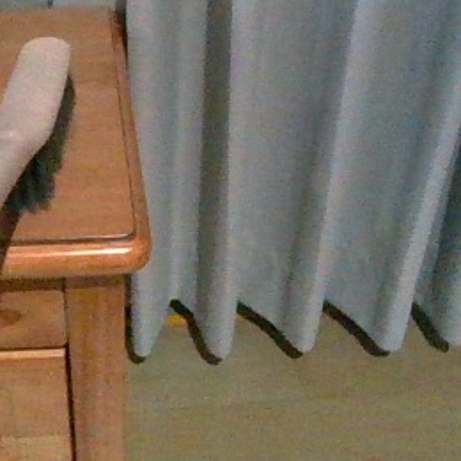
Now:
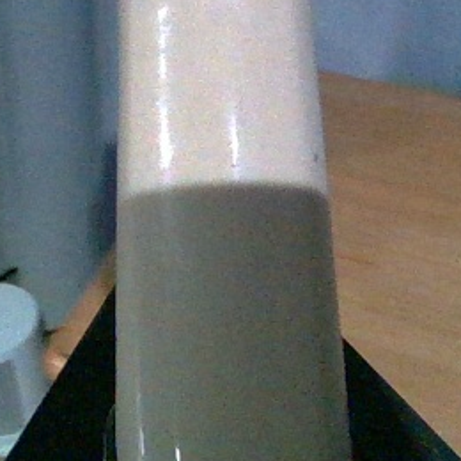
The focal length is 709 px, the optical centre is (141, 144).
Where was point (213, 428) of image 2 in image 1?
out of view
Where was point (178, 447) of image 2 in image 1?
out of view
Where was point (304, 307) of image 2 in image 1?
on the gripper
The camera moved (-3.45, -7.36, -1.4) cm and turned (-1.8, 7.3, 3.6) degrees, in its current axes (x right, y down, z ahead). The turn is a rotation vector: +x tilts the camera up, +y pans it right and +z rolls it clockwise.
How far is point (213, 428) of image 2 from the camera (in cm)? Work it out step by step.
In image 1: out of view, so can't triangulate
Depth ≈ 6.4 cm
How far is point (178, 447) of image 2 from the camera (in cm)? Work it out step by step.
In image 1: out of view, so can't triangulate
Depth ≈ 6.5 cm
